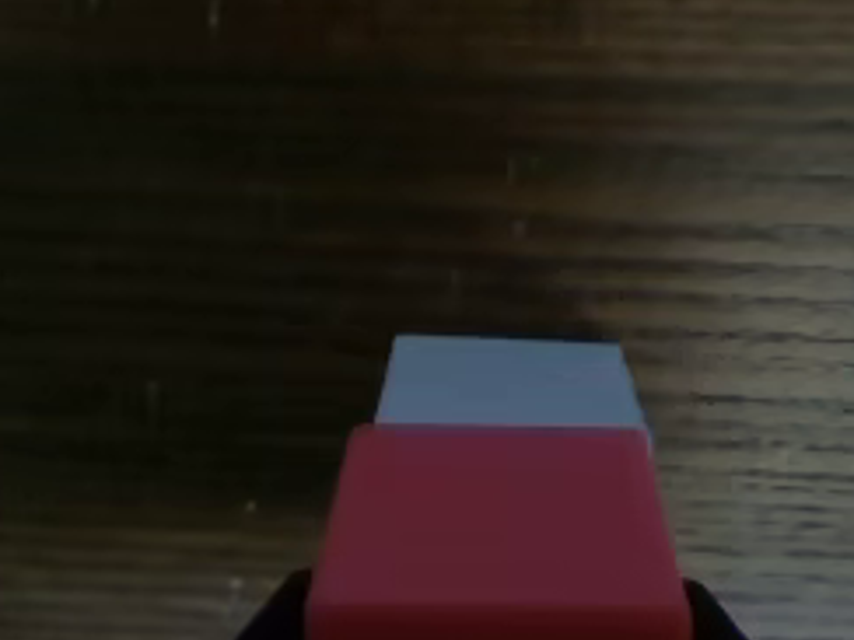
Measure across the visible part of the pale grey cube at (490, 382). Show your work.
Physical size ≈ 2.5 cm
Edges: (387, 380), (632, 385)
Size in pixels = √((632 - 387)² + (385 - 380)²) = 245 px
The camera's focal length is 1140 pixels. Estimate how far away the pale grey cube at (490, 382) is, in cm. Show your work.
Distance = focal length × physical size / size in pixels = 1140 × 2.5 / 245 = 11.6 cm
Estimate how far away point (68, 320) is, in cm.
12.9
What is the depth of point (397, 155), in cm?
12.5
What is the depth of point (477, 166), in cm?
12.5
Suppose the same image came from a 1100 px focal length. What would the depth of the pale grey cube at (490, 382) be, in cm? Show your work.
Distance = focal length × physical size / size in pixels = 1100 × 2.5 / 245 = 11.2 cm
